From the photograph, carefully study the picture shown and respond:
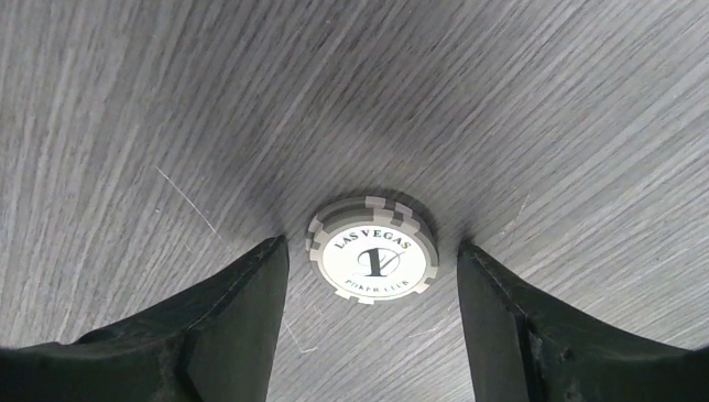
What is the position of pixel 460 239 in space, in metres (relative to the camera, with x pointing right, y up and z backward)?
(0.033, -0.012, -0.147)

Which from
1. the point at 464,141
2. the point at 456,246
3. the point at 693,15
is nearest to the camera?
the point at 693,15

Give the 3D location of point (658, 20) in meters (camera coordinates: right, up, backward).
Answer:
(0.067, 0.039, -0.099)

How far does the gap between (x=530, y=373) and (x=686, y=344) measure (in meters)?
0.135

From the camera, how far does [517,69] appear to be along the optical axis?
0.362 feet

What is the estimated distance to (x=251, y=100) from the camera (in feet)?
0.406

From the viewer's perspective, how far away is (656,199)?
12.9 centimetres

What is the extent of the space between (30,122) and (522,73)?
13.3 centimetres

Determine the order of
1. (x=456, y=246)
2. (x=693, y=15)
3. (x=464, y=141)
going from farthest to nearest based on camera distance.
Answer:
(x=456, y=246) > (x=464, y=141) > (x=693, y=15)

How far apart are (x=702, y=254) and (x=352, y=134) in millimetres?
113

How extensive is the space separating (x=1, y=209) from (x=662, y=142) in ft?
0.656

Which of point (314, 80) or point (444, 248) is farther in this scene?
point (444, 248)

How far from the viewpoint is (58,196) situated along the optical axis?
15.4 centimetres

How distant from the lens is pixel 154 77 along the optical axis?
12.3cm

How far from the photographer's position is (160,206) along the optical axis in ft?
0.497

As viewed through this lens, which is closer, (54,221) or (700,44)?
(700,44)

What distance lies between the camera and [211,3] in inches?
4.30

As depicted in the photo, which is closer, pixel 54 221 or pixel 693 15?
pixel 693 15

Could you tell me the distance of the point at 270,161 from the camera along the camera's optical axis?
0.444 ft

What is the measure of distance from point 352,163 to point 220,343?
0.062 meters

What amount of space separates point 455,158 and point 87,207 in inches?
4.59

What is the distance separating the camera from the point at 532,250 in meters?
0.146

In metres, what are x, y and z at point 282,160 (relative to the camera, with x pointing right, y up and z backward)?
(-0.020, 0.011, -0.135)
